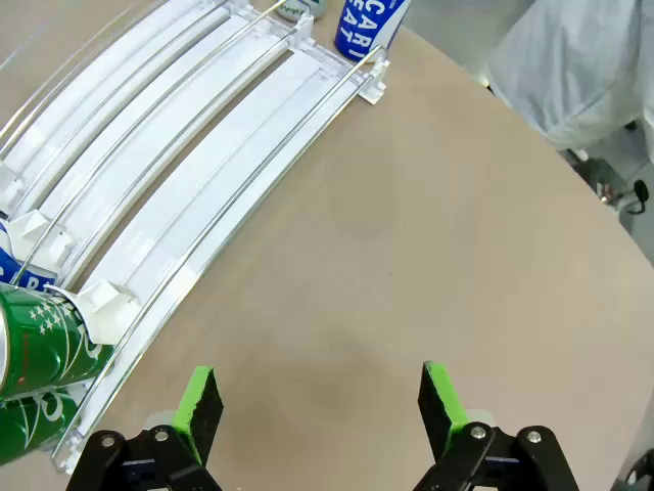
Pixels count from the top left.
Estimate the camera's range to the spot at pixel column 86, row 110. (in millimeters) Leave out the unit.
248

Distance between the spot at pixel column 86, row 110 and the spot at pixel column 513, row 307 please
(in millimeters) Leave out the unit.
394

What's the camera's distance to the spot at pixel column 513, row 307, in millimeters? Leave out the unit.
284

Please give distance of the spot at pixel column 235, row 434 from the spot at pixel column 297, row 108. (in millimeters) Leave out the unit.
245

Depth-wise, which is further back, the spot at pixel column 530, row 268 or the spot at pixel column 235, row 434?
spot at pixel column 530, row 268

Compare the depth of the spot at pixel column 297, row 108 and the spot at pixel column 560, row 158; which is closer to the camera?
spot at pixel column 297, row 108

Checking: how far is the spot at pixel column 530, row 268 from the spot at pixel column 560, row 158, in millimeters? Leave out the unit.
135

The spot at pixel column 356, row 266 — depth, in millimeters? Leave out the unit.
267

